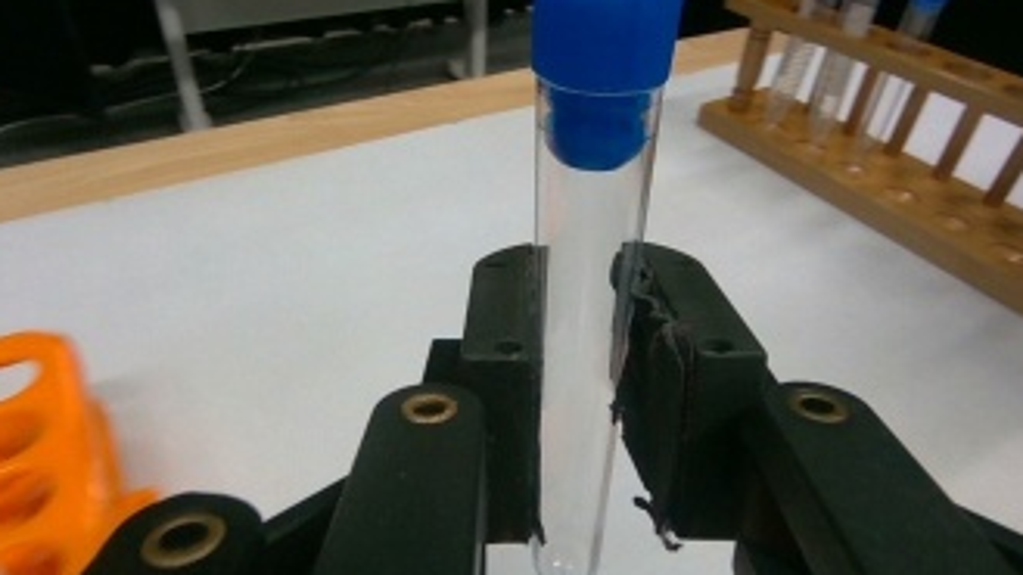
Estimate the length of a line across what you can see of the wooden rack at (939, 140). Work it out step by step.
Real span ~ 9.3 cm
Edge pixels: (902, 243), (969, 59)
Apparent span = sqrt((969 - 902)**2 + (243 - 59)**2) = 196 px
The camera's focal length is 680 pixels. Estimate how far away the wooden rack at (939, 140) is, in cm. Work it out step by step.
Distance from the camera = focal length * real span / apparent span = 680 * 9.3 / 196 = 32.3 cm
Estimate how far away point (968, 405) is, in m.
0.268
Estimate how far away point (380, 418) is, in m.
0.070
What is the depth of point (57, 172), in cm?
39.5
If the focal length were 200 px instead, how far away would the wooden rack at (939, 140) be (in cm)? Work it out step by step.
Distance from the camera = focal length * real span / apparent span = 200 * 9.3 / 196 = 9.5 cm
